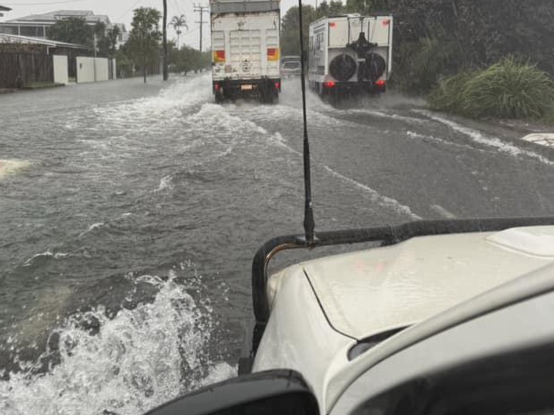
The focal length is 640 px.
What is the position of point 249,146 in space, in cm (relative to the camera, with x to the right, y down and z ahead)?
(-54, -122, 1271)

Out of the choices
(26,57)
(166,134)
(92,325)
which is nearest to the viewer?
(92,325)

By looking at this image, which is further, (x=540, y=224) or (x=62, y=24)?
(x=62, y=24)

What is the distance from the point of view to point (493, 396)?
0.91 m

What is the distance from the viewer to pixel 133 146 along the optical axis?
12704mm

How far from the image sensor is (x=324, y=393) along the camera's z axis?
1.38m

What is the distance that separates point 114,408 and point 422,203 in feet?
17.6

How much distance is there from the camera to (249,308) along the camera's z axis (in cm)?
470

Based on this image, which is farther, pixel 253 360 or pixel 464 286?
pixel 253 360

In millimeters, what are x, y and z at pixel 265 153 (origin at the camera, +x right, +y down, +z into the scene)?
(-216, -990, 11779)

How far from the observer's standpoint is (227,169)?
1030 centimetres

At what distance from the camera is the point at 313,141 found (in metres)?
13.1

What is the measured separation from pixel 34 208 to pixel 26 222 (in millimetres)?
633

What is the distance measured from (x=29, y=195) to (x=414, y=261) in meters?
6.98

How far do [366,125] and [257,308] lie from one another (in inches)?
534

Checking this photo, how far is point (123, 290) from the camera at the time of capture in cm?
496

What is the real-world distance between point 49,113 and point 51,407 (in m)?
17.2

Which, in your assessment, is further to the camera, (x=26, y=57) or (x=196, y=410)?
(x=26, y=57)

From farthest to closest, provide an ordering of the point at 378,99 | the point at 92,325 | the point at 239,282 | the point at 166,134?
the point at 378,99
the point at 166,134
the point at 239,282
the point at 92,325

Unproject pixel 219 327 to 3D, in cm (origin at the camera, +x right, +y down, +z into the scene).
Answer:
(-39, 81, 437)

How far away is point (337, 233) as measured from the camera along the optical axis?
2.91m

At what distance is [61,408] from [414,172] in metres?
7.51

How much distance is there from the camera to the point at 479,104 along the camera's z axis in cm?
1709
